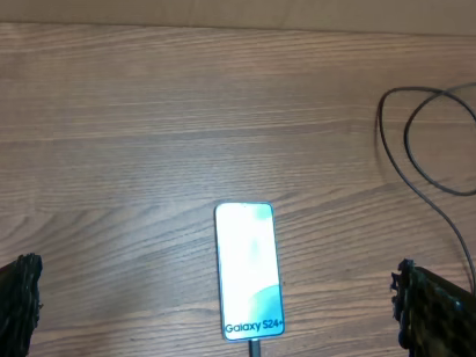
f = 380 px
tip-to-phone @ <251, 310> offset: 0.037 meters to the right, 0.294 meters down, 0.244 meters forward
